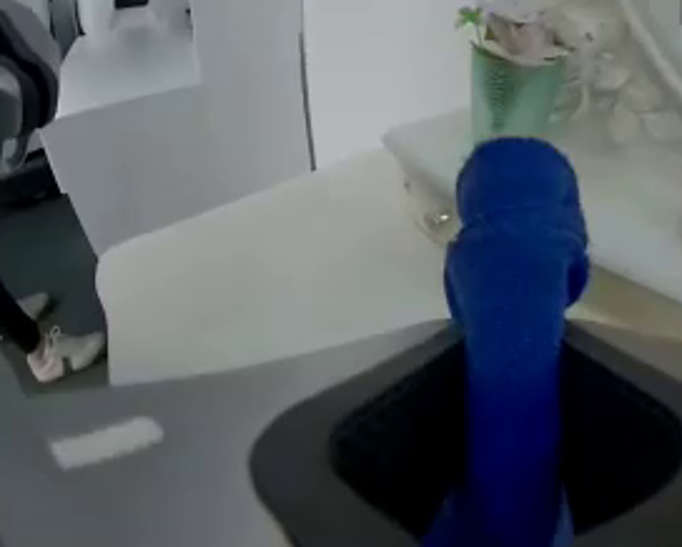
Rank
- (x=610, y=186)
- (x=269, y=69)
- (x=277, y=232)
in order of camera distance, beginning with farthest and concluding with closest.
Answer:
(x=269, y=69) → (x=277, y=232) → (x=610, y=186)

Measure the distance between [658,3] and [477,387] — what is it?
0.944ft

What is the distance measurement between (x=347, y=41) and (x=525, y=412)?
29.97 inches

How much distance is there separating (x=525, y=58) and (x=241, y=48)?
0.775m

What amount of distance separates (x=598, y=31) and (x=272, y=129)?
0.856 meters

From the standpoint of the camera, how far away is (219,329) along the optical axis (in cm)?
34.8

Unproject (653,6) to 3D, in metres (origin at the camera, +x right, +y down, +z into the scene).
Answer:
(0.212, -0.183, 0.159)

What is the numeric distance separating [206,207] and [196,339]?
0.735 meters

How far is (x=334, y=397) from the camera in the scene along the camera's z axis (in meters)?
0.084

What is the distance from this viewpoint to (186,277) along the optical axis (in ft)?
1.295

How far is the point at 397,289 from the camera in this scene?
1.151ft

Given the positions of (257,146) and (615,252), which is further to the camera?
(257,146)

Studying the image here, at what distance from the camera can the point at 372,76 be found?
650 mm

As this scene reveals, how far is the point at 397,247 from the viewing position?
38.8 centimetres

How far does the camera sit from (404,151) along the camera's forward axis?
1.139ft

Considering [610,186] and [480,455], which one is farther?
[610,186]

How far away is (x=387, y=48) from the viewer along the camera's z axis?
22.54 inches

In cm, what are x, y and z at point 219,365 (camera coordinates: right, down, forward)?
(-9.4, 7.1, 32.5)

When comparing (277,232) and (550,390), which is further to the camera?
(277,232)

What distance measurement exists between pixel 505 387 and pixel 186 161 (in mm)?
964

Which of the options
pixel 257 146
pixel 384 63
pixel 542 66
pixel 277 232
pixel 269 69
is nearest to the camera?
pixel 542 66

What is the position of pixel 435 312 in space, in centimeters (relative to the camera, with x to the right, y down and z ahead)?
(7.5, 3.4, 32.6)

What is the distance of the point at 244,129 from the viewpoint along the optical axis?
3.066 ft
